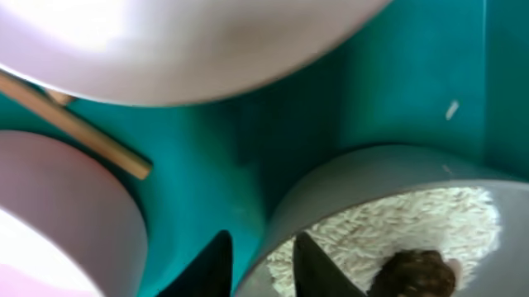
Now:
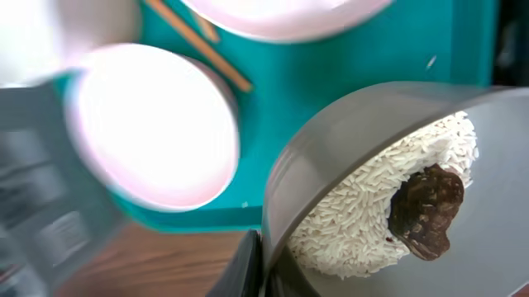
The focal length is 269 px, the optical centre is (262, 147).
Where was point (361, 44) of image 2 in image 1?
[326, 87]
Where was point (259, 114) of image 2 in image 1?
[172, 207]
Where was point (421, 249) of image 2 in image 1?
out of view
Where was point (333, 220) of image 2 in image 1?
out of view
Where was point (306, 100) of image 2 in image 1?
[244, 183]
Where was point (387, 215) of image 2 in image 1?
out of view
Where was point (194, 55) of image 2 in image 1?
[42, 126]
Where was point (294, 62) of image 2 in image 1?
[213, 125]
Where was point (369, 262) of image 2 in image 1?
out of view
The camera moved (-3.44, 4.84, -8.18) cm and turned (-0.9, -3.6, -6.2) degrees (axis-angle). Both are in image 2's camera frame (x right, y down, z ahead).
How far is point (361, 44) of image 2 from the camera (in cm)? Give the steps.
Same point in image 1: (326, 87)
Lens distortion: small
With the camera's turn undone = (326, 87) rotated by (0.9, 3.6, 6.2) degrees = (351, 90)
Disparity in y = 90 - 44 = 46 px
Pixels from centre = 90 - 147 = -57 px
Depth = (focal length * move down - pixels from centre * move ahead) / disparity = (269 * 4.84 - (-57) * (-8.18)) / 46 = (1301.96 - 466.26) / 46 = 835.7 / 46 = 18.2 cm
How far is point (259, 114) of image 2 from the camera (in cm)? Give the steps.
Same point in image 1: (172, 207)
Lens distortion: small
With the camera's turn undone = (172, 207) rotated by (0.9, 3.6, 6.2) degrees = (185, 193)
Disparity in y = 193 - 114 = 79 px
Pixels from centre = 193 - 147 = 46 px
Depth = (focal length * move down - pixels from centre * move ahead) / disparity = (269 * 4.84 - 46 * (-8.18)) / 79 = (1301.96 - (-376.28)) / 79 = 1678.24 / 79 = 21.2 cm
